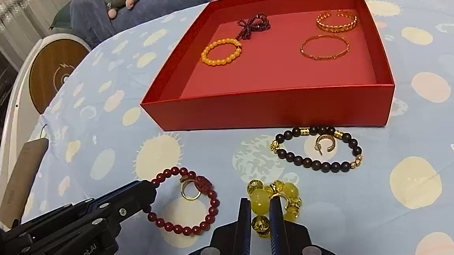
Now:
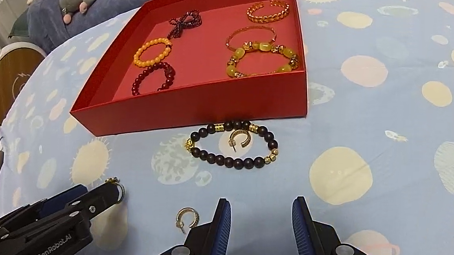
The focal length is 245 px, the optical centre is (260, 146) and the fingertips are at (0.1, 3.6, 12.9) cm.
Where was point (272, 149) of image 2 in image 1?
[357, 155]
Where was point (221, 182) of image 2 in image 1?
[309, 183]
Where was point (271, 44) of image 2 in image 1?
[346, 55]
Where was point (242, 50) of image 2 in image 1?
[318, 58]
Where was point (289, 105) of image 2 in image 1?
[371, 115]
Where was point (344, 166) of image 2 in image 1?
[419, 174]
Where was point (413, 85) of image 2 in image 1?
out of view
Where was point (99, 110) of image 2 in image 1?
[171, 106]
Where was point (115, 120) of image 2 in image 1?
[188, 117]
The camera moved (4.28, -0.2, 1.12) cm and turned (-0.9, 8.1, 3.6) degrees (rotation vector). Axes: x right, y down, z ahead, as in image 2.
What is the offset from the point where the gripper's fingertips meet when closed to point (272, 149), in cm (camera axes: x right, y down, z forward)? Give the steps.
Match in image 1: (357, 155)
Lens distortion: too large to triangulate
Depth by eye ≈ 18.8 cm
Right of the camera = (x - centre x) × depth / focal length = (272 - 260) × 18.8 / 245 = 0.9 cm
Down from the camera = (y - centre y) × depth / focal length = (149 - 146) × 18.8 / 245 = 0.2 cm
Offset = (right, down, depth) - fingertips = (0.9, 0.2, 18.8) - (0.1, 3.6, 12.9) = (0.8, -3.4, 5.9) cm
Would closing now pinch that exact spot? no
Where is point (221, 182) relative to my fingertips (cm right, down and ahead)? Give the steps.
Match in image 1: (309, 183)
Lens distortion: small
Without the rotation = (309, 183) rotated by (0.9, -8.1, -3.6) degrees = (276, 176)
Shift in x = 276 - 221 = 55 px
Pixels from centre = 276 - 260 = 16 px
Depth = (focal length × move right - pixels from centre × move ahead) / shift = (245 × 4.28 - 16 × 1.12) / 55 = (1048.6 - 17.92) / 55 = 1030.68 / 55 = 18.7 cm
Right of the camera = (x - centre x) × depth / focal length = (221 - 260) × 18.7 / 245 = -3.0 cm
Down from the camera = (y - centre y) × depth / focal length = (182 - 146) × 18.7 / 245 = 2.7 cm
Offset = (right, down, depth) - fingertips = (-3.0, 2.7, 18.7) - (0.1, 3.6, 12.9) = (-3.1, -0.9, 5.8) cm
Would closing now pinch that exact spot? no
